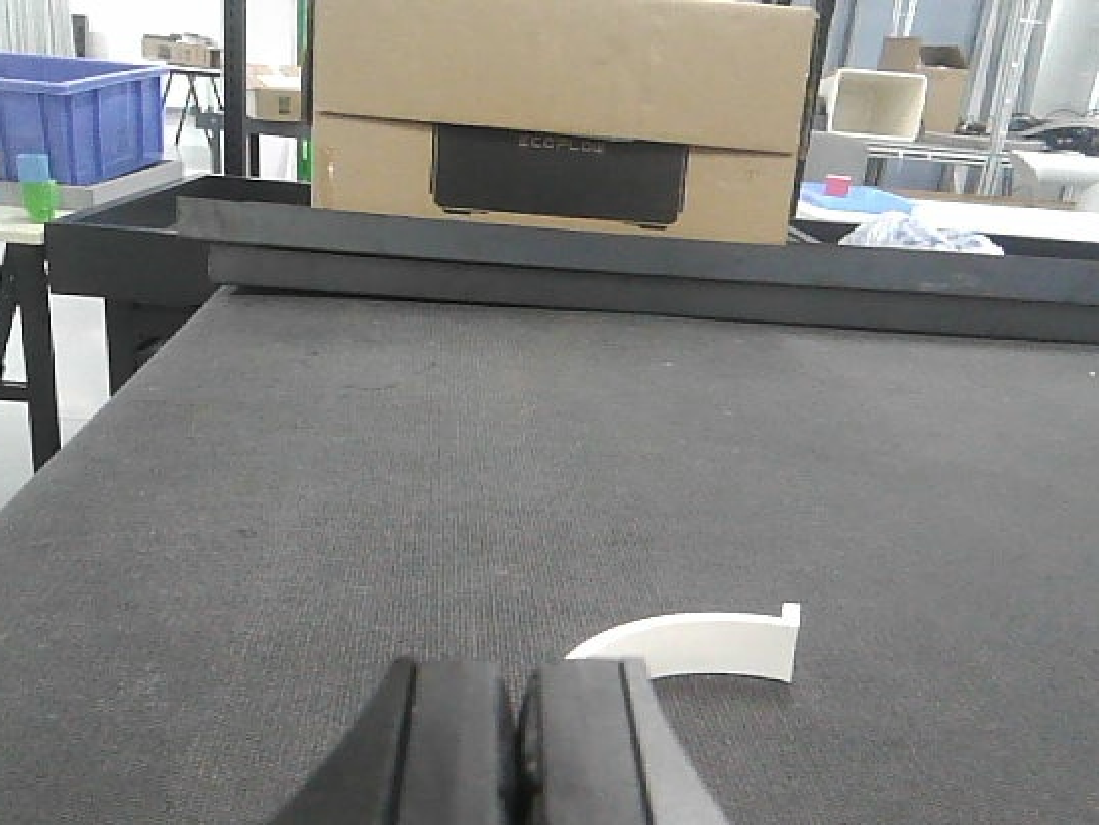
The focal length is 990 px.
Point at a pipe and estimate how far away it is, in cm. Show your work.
Pixel: (702, 644)
Opposite edges: (578, 643), (796, 643)
Size in pixels = 796 - 578 = 218 px
Physical size ≈ 9.0 cm
Distance = focal length × physical size / size in pixels = 990 × 9.0 / 218 = 40.9 cm
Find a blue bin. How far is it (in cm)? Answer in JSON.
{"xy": [17, 112], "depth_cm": 138.3}
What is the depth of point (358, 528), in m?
0.509
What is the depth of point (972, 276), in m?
0.959
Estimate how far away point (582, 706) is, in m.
0.097
